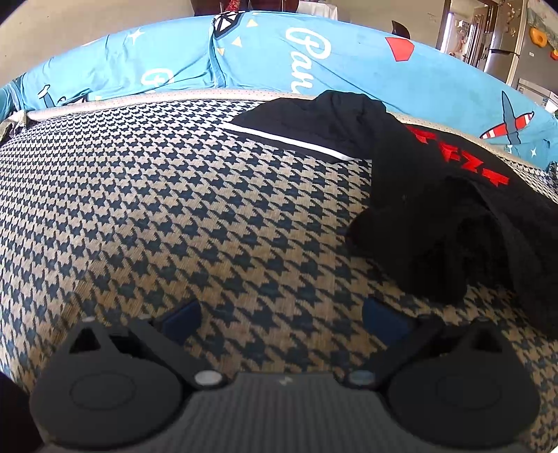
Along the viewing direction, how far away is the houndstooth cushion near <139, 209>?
211 millimeters
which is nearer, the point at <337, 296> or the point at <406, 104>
the point at <337, 296>
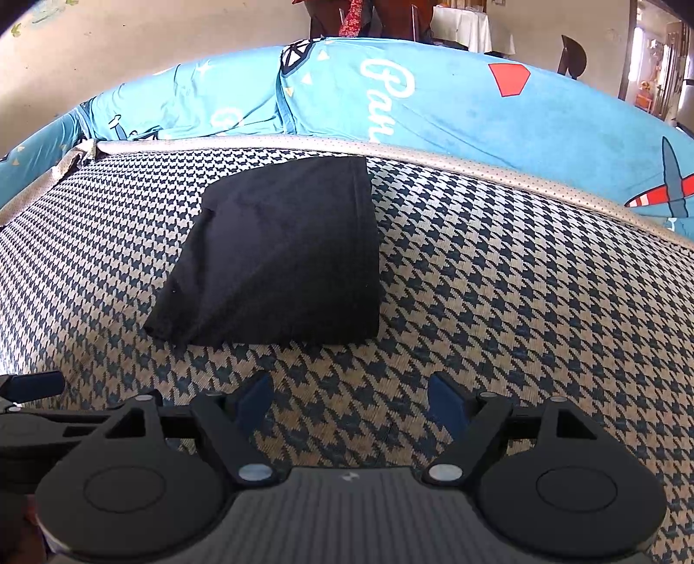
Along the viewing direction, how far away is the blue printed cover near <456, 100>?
366 millimeters
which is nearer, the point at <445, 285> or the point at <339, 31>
the point at <445, 285>
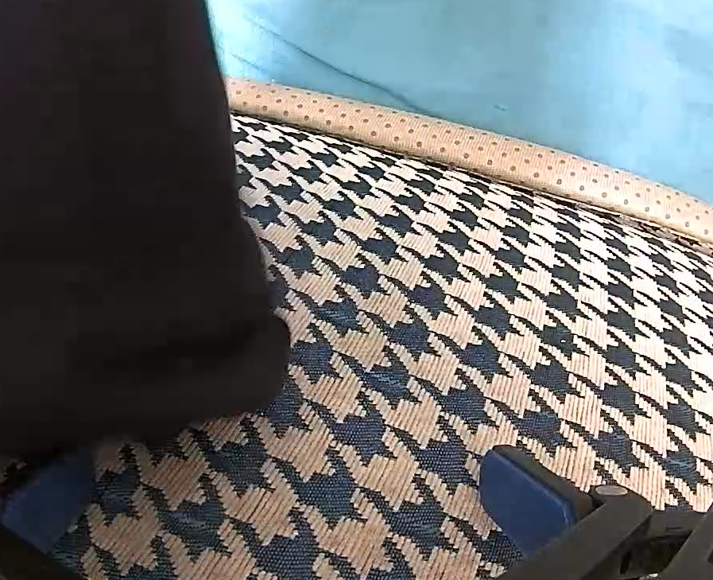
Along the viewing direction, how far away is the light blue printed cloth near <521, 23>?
298 millimeters
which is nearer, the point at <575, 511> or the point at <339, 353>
the point at <575, 511>
